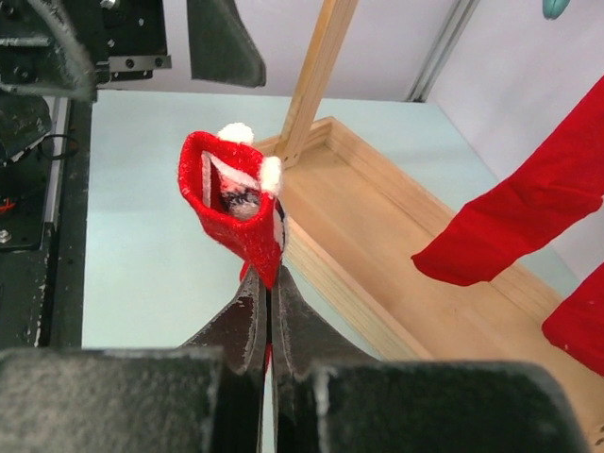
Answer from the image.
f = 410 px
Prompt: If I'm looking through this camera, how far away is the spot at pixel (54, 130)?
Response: about 22.7 inches

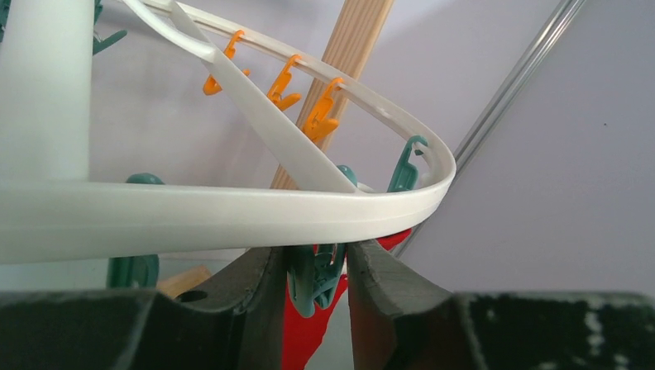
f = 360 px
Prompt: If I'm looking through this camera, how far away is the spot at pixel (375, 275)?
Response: about 3.5 inches

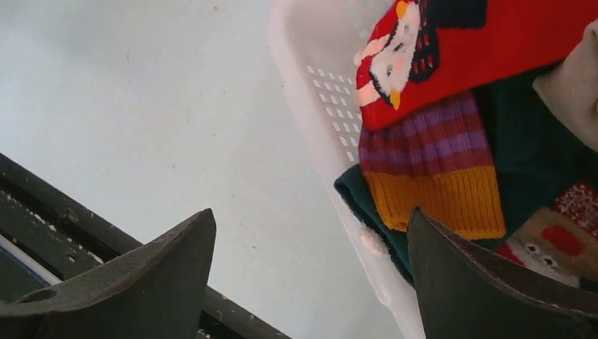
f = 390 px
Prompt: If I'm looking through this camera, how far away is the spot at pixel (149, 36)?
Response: about 16.5 inches

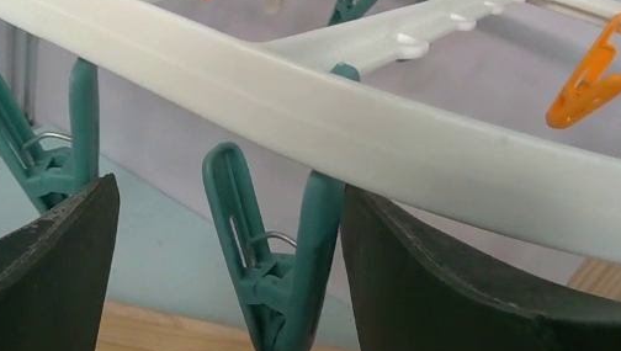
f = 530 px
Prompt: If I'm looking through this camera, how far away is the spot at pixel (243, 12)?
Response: about 22.7 inches

